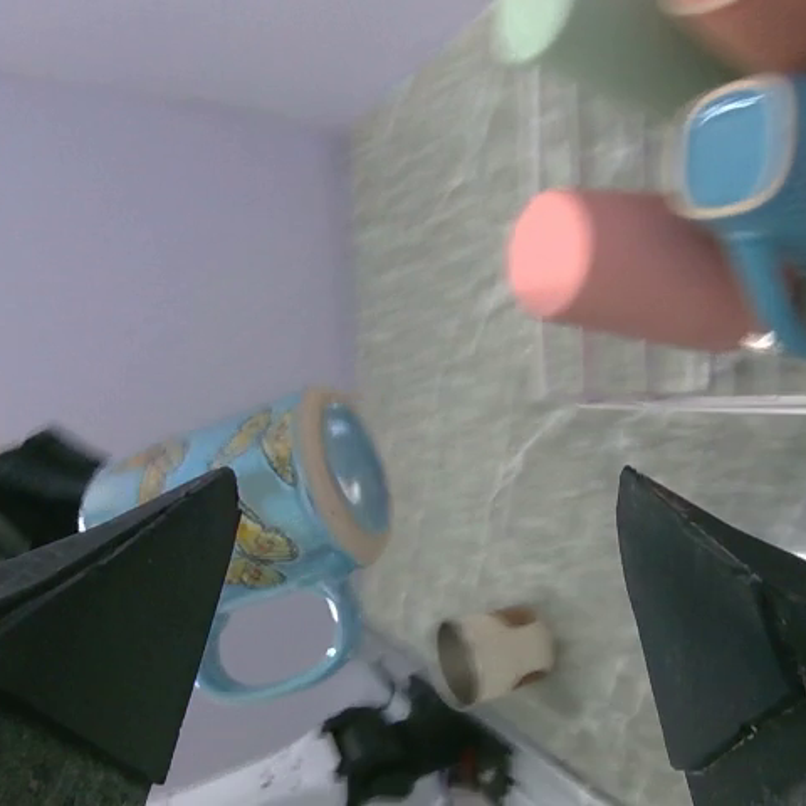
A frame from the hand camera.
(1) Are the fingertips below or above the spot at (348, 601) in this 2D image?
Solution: above
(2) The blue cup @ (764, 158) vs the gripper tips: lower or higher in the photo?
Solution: higher
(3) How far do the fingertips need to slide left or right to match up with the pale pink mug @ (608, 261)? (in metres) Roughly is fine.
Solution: right: 0.07 m
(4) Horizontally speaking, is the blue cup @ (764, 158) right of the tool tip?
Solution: yep
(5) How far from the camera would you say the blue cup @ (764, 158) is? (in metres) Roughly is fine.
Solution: 0.24 m
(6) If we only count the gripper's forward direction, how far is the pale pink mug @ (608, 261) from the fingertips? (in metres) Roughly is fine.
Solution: 0.15 m
